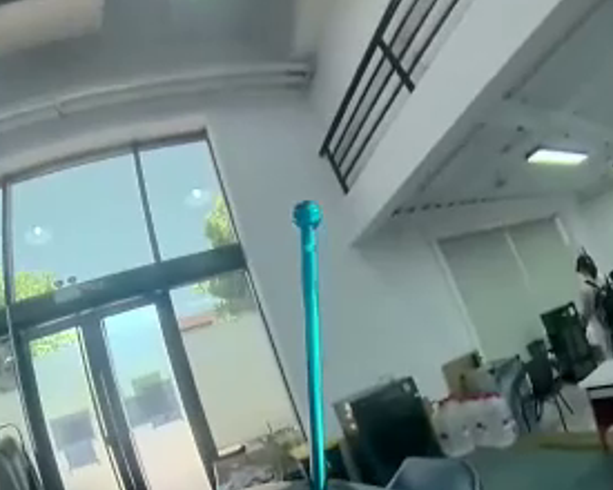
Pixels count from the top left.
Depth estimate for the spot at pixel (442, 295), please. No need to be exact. Approximately 3.75 m.
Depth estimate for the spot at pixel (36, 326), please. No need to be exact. Approximately 2.83 m.
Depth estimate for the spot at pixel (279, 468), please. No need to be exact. Approximately 2.33 m.
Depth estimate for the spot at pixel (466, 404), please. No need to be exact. Approximately 2.52 m.
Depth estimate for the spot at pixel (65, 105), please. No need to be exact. Approximately 3.33 m.
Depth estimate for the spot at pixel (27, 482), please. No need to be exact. Approximately 1.91 m.
